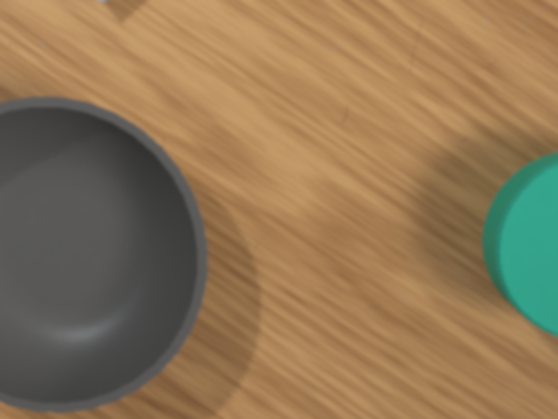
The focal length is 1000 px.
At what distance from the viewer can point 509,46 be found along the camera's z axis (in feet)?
1.03

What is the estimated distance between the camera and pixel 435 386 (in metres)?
0.32

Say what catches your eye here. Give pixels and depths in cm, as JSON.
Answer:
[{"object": "bowl", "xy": [50, 255], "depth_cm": 31.9}]

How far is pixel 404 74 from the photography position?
0.32 m

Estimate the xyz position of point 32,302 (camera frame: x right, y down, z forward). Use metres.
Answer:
(-0.080, 0.030, 0.320)

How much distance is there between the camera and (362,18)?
1.030 ft

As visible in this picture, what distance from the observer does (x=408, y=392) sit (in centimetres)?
32.4

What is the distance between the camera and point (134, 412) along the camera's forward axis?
1.073 feet

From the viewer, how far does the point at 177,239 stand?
308 millimetres

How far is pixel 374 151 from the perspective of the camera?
318mm
